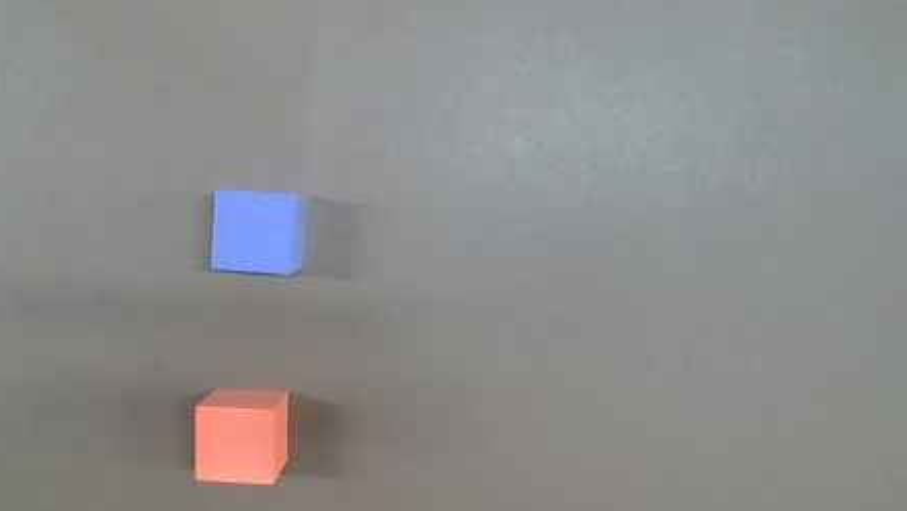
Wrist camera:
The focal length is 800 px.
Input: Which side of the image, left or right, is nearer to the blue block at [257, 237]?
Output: left
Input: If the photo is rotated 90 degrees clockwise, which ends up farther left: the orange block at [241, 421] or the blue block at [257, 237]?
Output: the orange block
